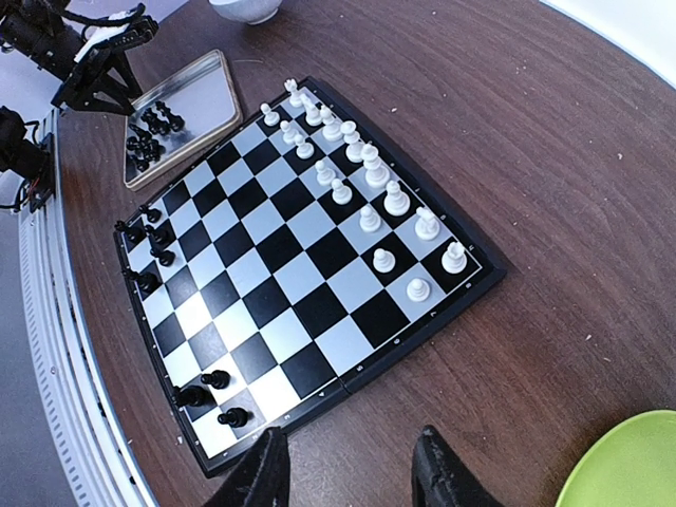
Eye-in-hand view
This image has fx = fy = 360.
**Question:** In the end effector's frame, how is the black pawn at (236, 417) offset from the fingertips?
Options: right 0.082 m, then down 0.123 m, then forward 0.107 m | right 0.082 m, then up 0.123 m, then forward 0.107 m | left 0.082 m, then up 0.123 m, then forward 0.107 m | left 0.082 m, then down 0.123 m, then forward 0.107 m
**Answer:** left 0.082 m, then down 0.123 m, then forward 0.107 m

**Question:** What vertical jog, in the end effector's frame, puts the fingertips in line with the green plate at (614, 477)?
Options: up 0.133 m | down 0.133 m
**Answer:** down 0.133 m

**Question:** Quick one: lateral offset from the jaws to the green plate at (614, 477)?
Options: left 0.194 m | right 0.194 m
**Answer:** right 0.194 m

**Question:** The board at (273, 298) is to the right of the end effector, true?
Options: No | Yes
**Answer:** No

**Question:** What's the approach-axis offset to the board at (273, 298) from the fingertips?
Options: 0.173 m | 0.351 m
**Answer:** 0.173 m

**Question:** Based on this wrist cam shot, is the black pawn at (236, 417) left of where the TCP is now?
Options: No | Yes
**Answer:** Yes

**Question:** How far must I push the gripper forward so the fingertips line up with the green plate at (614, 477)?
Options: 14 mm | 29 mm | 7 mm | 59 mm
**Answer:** 29 mm

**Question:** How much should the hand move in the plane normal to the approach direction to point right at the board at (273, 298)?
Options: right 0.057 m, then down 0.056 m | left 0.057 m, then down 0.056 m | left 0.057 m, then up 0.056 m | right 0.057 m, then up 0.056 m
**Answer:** left 0.057 m, then down 0.056 m

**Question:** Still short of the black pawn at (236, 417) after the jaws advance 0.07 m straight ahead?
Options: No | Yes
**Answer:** Yes

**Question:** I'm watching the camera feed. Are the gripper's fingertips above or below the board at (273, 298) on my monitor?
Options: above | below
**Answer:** below

